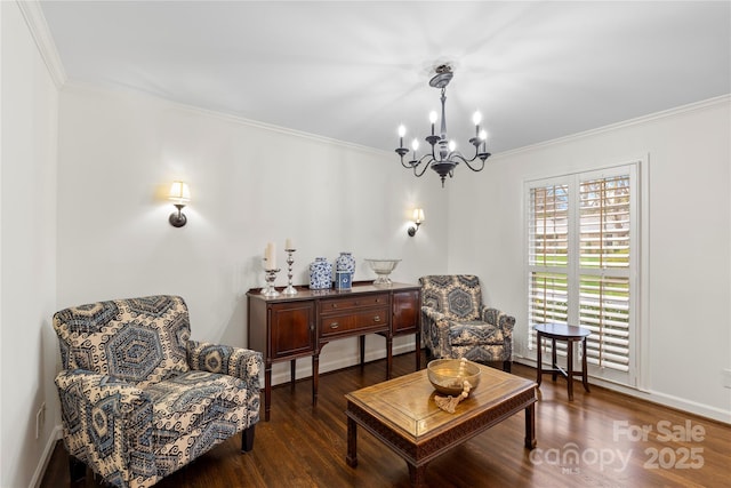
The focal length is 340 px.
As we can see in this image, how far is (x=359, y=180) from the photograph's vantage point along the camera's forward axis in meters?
3.90

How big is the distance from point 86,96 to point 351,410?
2.86 metres

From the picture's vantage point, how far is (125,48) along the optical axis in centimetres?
204

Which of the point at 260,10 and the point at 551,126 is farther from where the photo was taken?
the point at 551,126

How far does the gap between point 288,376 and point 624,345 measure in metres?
3.16

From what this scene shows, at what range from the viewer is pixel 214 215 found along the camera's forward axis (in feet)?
9.78

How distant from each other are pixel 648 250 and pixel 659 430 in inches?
56.4

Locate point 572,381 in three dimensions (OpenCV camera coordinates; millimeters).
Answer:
(1889, 1249, 3086)

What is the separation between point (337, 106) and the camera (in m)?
2.82

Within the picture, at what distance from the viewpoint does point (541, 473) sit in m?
2.00

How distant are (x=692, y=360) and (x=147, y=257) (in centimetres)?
447

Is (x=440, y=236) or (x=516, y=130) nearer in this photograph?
(x=516, y=130)

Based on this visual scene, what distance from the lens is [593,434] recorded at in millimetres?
2418

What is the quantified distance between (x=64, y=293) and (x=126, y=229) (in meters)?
0.58

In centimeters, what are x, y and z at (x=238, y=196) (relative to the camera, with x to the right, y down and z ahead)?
(-117, -44, 311)

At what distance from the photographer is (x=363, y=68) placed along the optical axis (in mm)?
2219

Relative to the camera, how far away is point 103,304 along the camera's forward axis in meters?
2.18

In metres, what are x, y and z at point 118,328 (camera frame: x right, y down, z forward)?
(-1.58, 0.54, 2.16)

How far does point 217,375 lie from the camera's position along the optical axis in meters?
2.22

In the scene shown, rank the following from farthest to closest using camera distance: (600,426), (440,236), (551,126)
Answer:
(440,236), (551,126), (600,426)

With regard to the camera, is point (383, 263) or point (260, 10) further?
point (383, 263)

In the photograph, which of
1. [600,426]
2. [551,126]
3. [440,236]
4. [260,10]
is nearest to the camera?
[260,10]

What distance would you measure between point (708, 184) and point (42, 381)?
490cm
